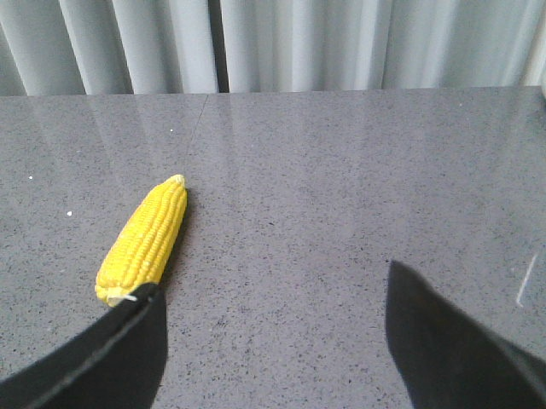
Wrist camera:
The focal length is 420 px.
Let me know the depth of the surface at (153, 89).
76.3 centimetres
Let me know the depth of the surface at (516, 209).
46.2 centimetres
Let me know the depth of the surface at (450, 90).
71.8 centimetres
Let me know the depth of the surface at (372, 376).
31.3 centimetres
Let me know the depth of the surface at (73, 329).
35.3 centimetres
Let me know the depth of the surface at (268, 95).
72.8 centimetres
